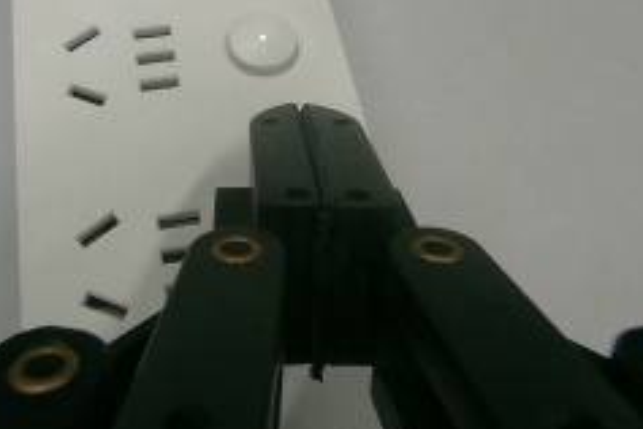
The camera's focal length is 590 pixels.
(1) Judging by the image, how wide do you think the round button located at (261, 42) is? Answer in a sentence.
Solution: A grasp on the round button located at (261, 42) requires a jaw opening of about 0.6 inches.
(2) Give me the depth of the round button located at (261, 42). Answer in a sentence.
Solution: From the lens, the round button located at (261, 42) is about 4.8 inches away.
